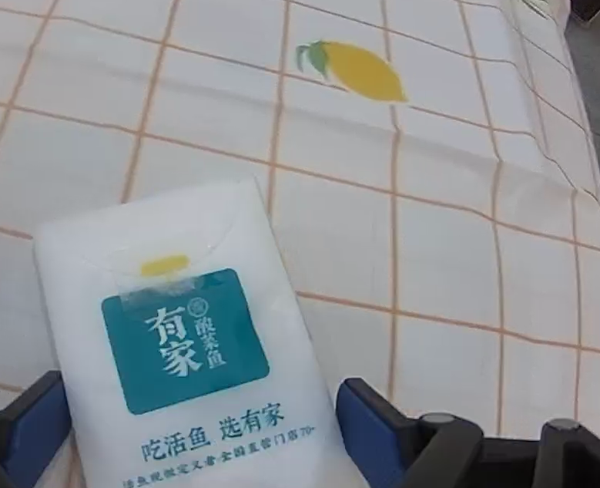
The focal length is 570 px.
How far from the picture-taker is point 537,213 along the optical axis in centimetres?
24.5

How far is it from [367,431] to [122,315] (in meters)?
0.060

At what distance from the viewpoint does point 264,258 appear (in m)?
0.142

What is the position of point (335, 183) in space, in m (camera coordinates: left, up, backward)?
(-0.013, 0.022, -0.214)

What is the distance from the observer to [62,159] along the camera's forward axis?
0.179 m

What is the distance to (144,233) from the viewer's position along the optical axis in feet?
0.444

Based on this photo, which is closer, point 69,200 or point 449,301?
point 69,200

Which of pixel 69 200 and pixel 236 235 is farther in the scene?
pixel 69 200

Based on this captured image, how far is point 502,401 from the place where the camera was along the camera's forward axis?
0.674 feet

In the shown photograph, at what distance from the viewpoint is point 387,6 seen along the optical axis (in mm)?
272

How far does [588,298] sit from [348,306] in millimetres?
124

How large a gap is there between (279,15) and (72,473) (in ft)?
0.658

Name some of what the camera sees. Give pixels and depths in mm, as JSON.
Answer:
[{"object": "lemon-print tablecloth", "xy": [216, 38], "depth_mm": 224}, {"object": "white tissue pack", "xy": [184, 332], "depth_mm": 129}]

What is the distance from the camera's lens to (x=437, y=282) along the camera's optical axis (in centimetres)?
21.3

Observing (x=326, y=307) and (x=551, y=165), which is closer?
(x=326, y=307)

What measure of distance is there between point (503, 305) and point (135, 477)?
15.9cm

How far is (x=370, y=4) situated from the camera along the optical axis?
26.8 centimetres

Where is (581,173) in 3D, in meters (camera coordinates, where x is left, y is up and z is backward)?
(-0.153, 0.037, -0.284)
